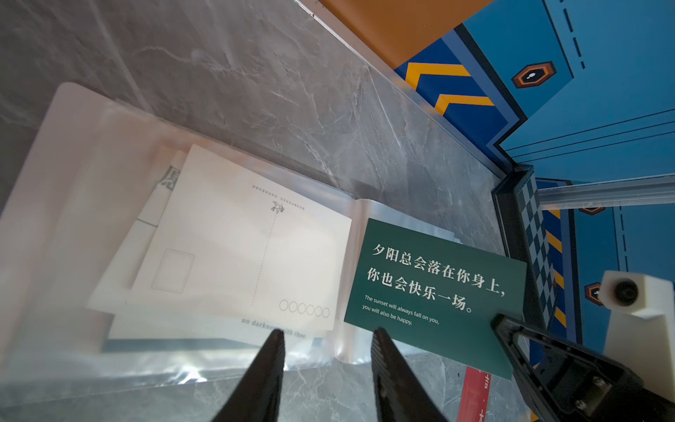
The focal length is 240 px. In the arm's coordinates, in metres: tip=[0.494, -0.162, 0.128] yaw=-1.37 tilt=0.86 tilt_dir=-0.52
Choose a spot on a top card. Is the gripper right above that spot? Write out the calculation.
Top card: pixel (237, 248)
Spot straight below the gripper: (253, 299)
Error right in the image ≈ -0.013 m
Error up in the image ≈ 0.033 m
Image right, in the arm's axes = (cos(yaw), sin(yaw)) = (cos(-1.37), sin(-1.37)) = (0.199, -0.980)
Image up, in the arm's axes = (-sin(yaw), cos(yaw)) = (0.980, 0.199)
Move = error right · image right + error up · image up = -0.013 · (0.199, -0.980) + 0.033 · (0.980, 0.199) = (0.030, 0.019) m
Target = tip + move = (0.494, -0.162) + (0.030, 0.019) = (0.524, -0.143) m
Length of the move = √(0.030² + 0.019²) = 0.036 m
Lined up (within 0.02 m)? 0.036 ≥ 0.02, so no
